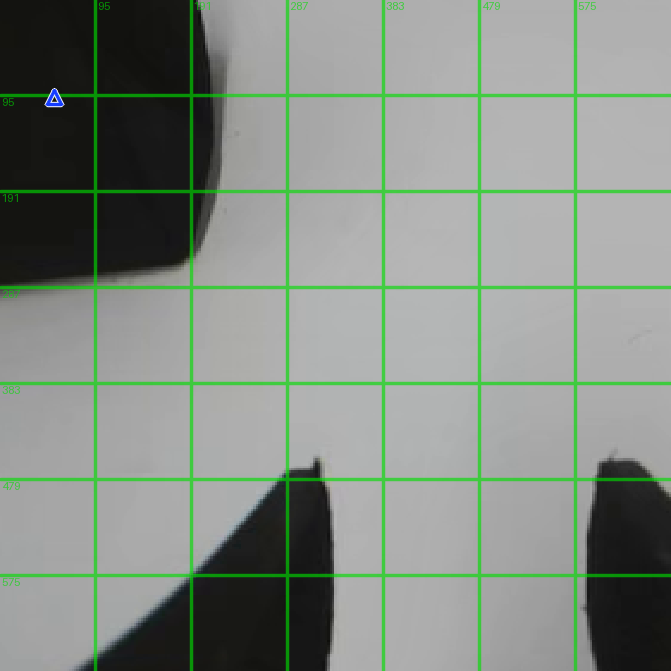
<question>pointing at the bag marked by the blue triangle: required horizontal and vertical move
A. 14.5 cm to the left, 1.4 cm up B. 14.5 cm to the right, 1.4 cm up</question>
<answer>A.</answer>
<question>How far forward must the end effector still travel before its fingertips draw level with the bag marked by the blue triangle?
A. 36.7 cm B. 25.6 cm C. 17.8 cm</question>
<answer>B.</answer>
